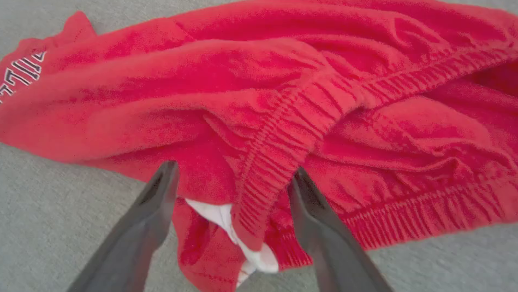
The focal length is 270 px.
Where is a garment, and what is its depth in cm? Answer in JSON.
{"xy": [254, 75], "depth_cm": 12.1}
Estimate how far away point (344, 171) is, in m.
0.124
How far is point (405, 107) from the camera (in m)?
0.117
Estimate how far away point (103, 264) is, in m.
0.066
